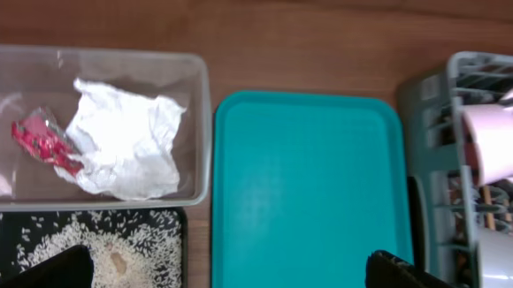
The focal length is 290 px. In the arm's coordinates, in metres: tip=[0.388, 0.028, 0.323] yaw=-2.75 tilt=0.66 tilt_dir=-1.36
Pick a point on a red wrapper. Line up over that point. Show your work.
Red wrapper: pixel (38, 133)
Where the gripper would land: (198, 226)
Gap right in the picture ≈ -0.216 m
Gap up in the picture ≈ 0.118 m
Picture right, in the arm's axes = (cos(yaw), sin(yaw)) = (cos(-2.75), sin(-2.75)) = (-0.924, -0.382)
Picture up, in the arm's axes = (-sin(yaw), cos(yaw)) = (0.382, -0.924)
Move = gap right × picture right + gap up × picture up = -0.216 × (-0.924, -0.382) + 0.118 × (0.382, -0.924) = (0.245, -0.027) m
Target = tip + move = (0.388, 0.028) + (0.245, -0.027) = (0.633, 0.001) m
Length of the move = √(0.245² + (-0.027)²) = 0.246 m
Lined up before the move (within 0.02 m)? 0.246 ≥ 0.02, so no
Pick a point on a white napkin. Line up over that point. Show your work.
White napkin: pixel (122, 127)
Where the gripper would land: (198, 226)
Gap right in the picture ≈ -0.112 m
Gap up in the picture ≈ 0.137 m
Picture right, in the arm's axes = (cos(yaw), sin(yaw)) = (cos(-2.75), sin(-2.75)) = (-0.924, -0.382)
Picture up, in the arm's axes = (-sin(yaw), cos(yaw)) = (0.382, -0.924)
Move = gap right × picture right + gap up × picture up = -0.112 × (-0.924, -0.382) + 0.137 × (0.382, -0.924) = (0.156, -0.084) m
Target = tip + move = (0.388, 0.028) + (0.156, -0.084) = (0.544, -0.056) m
Length of the move = √(0.156² + (-0.084)²) = 0.177 m
Lined up before the move (within 0.02 m)? 0.177 ≥ 0.02, so no
